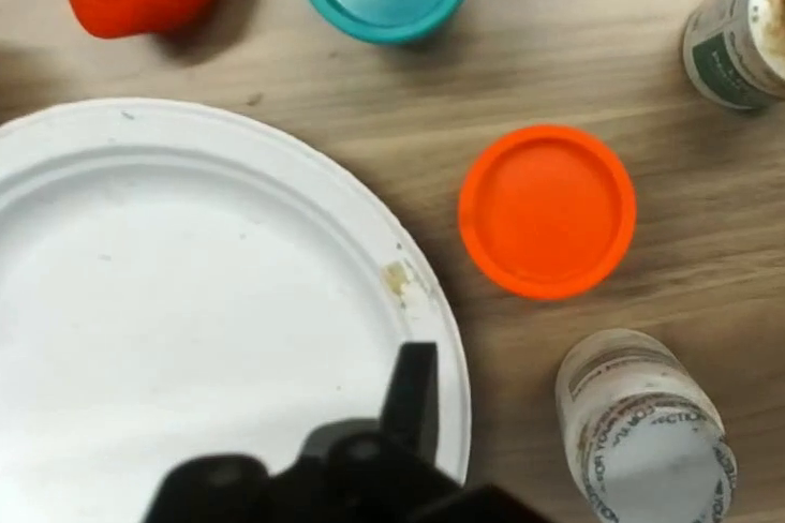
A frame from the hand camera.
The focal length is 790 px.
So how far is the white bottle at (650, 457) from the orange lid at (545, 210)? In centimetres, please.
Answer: 7.4 centimetres
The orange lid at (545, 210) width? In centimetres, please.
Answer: 5.0 centimetres
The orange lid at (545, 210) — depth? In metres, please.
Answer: 0.228 metres
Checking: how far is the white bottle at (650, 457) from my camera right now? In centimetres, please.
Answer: 20.3 centimetres
